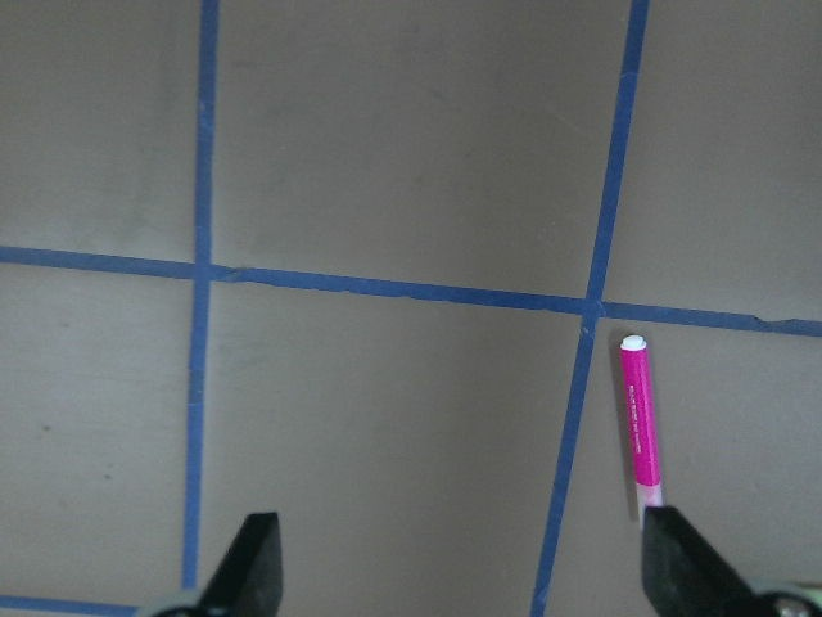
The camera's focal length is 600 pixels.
- the pink pen target offset from the jaw tips: right 123 mm / up 11 mm / forward 208 mm
